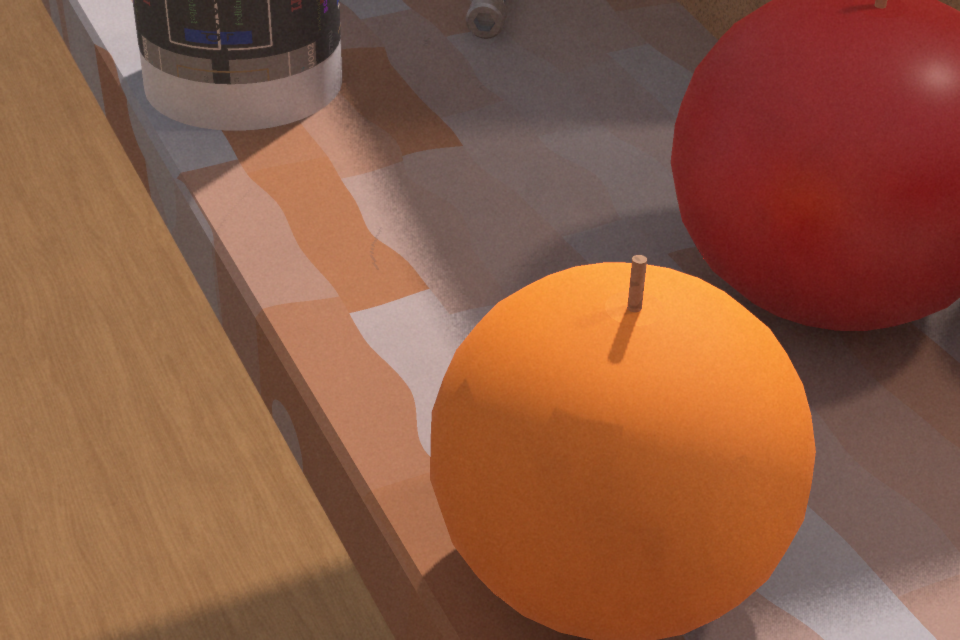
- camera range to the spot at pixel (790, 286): 32.6 cm.
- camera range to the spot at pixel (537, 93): 44.8 cm.
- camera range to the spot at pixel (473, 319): 35.6 cm.
